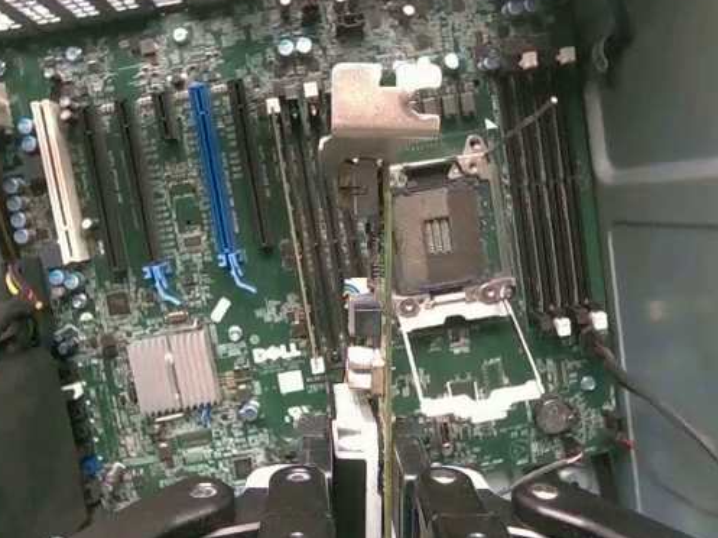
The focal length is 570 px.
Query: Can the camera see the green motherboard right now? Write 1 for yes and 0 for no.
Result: 1
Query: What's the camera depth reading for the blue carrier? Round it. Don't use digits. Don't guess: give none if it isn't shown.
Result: none
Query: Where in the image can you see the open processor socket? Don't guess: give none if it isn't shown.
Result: column 441, row 248
